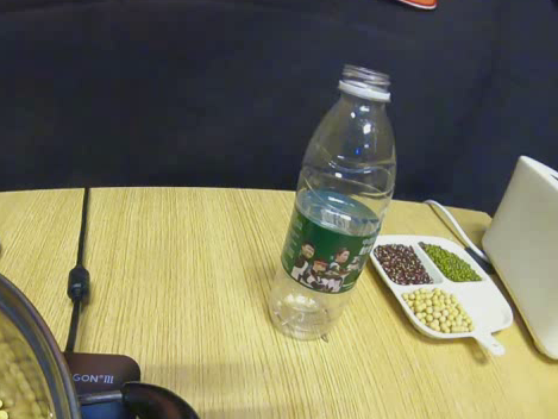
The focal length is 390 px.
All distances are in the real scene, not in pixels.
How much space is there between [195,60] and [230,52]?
0.138ft

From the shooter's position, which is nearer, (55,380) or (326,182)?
(55,380)

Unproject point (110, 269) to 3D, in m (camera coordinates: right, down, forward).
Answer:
(-0.158, 0.063, 0.327)

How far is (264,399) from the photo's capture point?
244 millimetres

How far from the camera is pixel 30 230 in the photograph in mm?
352

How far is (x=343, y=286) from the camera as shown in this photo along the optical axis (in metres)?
0.274

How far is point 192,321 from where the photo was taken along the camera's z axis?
0.293 metres

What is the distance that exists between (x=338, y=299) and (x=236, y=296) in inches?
3.96

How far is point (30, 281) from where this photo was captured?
282 mm

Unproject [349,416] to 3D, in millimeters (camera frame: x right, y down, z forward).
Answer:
(68, 164, 249)

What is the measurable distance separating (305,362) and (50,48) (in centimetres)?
46.1

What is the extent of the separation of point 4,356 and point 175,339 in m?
0.154

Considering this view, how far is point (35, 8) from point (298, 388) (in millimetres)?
513

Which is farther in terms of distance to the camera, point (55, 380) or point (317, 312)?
point (317, 312)

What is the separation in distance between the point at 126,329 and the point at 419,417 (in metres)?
0.263

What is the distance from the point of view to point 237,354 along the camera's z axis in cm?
27.5

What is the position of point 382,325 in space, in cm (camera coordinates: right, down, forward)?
(10.6, 11.4, 34.3)

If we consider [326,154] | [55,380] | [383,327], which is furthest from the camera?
[383,327]

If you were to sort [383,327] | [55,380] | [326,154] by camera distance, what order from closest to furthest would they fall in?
[55,380]
[326,154]
[383,327]

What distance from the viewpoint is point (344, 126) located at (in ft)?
0.737

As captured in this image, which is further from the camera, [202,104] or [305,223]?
[202,104]

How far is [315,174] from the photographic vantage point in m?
0.243

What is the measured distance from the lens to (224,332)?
0.292m
